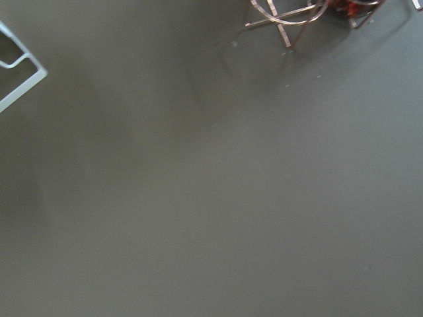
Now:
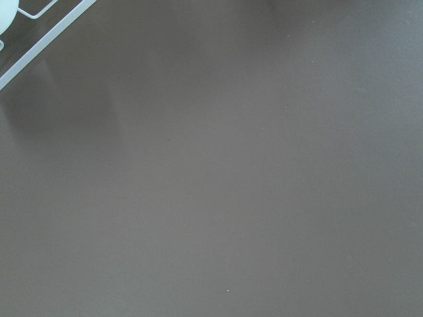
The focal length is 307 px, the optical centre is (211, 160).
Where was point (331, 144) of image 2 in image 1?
[251, 236]
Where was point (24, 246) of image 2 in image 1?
out of view
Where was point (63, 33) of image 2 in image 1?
out of view
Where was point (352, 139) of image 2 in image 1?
[271, 231]
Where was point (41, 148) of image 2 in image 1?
out of view
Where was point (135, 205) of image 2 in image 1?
[45, 308]
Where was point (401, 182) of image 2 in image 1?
[323, 274]
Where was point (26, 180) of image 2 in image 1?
out of view
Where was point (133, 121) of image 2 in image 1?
[47, 218]
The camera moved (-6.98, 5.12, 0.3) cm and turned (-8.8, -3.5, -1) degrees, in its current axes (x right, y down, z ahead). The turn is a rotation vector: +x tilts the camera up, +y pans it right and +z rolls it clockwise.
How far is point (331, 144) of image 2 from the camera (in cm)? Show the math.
Same point in image 1: (251, 236)
Lens distortion: small
Without the rotation = (251, 236) rotated by (8.8, 3.5, 1) degrees = (268, 189)
Parallax in x = 268 − 331 = -63 px
Pixels from centre = 268 − 211 = 57 px
Depth = (focal length × move right − pixels from centre × move ahead) ÷ parallax = (307 × (-6.98) − 57 × 0.3) ÷ (-63) = (-2142.86 − 17.1) ÷ (-63) = -2159.96 ÷ (-63) = 34.3 cm
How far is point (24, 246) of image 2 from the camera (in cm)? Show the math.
Same point in image 1: out of view, so can't triangulate
Depth ≈ 35.1 cm
